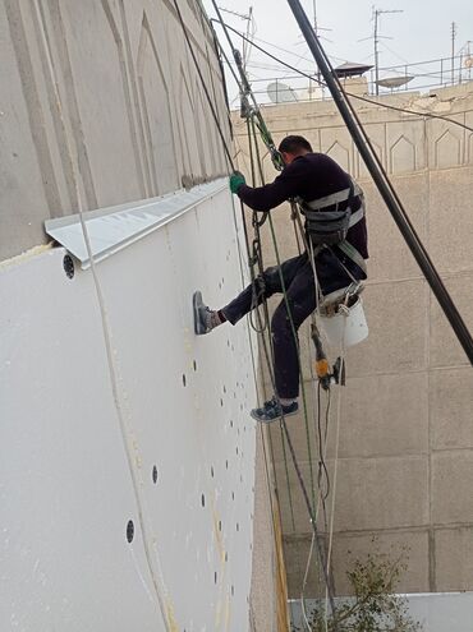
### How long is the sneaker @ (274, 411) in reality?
Roughly 1.0 feet at its longest.

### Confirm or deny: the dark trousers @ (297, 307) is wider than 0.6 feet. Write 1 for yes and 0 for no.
1

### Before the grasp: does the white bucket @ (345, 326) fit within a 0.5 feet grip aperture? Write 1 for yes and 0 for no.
0

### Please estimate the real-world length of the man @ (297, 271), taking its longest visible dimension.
Roughly 5.0 feet at its longest.

